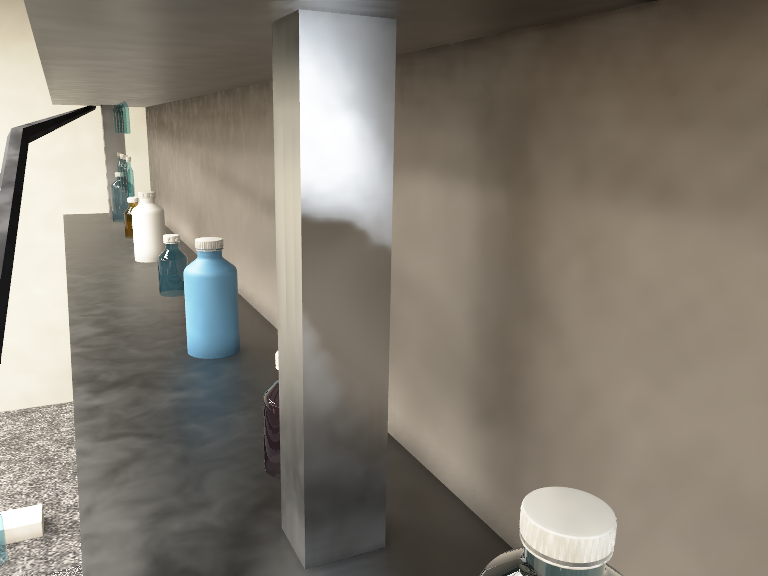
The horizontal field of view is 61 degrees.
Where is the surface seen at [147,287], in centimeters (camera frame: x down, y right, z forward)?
(-0.1, -58.3, 160.8)

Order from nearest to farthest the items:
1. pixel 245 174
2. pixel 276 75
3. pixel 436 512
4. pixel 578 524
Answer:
pixel 578 524
pixel 276 75
pixel 436 512
pixel 245 174

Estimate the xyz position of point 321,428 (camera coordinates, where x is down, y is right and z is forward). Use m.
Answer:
(0.121, -0.054, 0.562)

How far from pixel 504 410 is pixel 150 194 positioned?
5.071 ft

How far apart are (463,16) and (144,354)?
0.860 meters

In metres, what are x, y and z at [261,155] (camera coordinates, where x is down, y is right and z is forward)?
(-0.261, -0.242, 1.287)

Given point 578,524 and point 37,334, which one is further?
point 37,334

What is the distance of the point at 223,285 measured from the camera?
1.100 m

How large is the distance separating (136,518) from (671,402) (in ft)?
1.701

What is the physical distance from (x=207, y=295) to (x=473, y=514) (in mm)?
611

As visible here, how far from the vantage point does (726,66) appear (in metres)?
0.383

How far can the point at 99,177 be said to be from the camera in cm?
472.9

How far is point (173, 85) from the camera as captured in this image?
136.9cm

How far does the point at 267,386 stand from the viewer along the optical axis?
1003mm

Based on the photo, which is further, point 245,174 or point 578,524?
point 245,174

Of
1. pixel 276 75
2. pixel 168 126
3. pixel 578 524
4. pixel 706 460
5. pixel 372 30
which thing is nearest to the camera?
pixel 578 524

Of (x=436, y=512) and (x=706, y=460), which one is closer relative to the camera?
(x=706, y=460)

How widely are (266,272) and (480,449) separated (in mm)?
773

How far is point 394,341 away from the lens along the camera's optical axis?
2.679 feet

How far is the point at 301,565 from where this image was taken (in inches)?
23.32

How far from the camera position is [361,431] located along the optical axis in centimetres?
58.1

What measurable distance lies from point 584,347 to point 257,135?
0.956 m

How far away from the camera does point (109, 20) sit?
0.544 m
